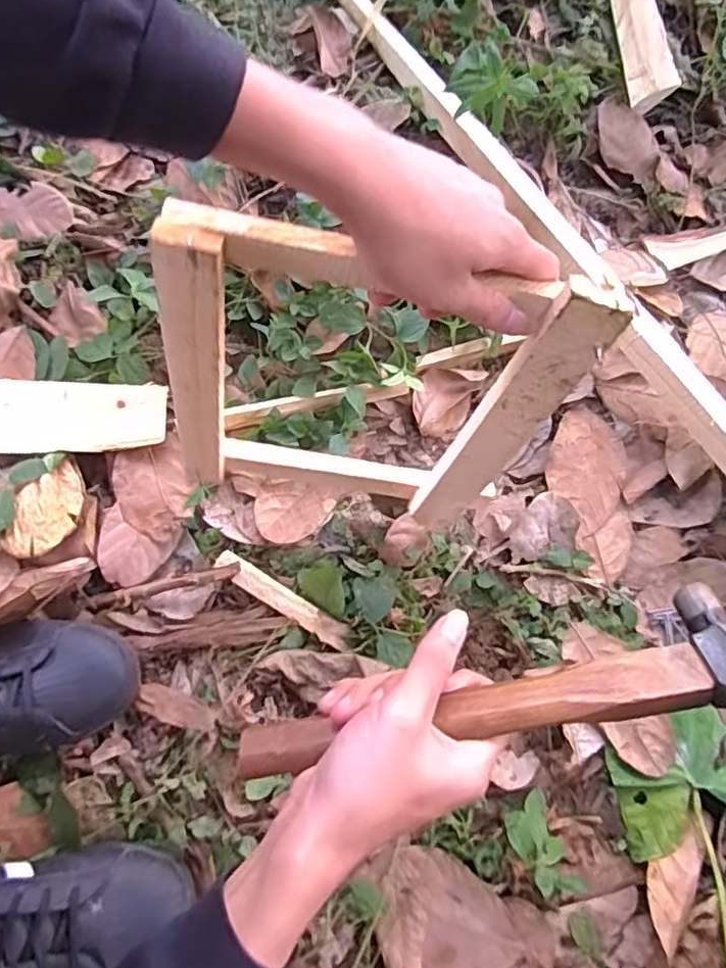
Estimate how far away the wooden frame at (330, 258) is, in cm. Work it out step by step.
Opposite edges: (151, 233), (631, 322)
Actual size ≈ 33.4 cm
Apparent size = √((631 − 151)² + (322 − 233)²) = 488 px
Focal length ≈ 630 px
Depth = focal length × actual size / apparent size = 630 × 33.4 / 488 = 43.1 cm
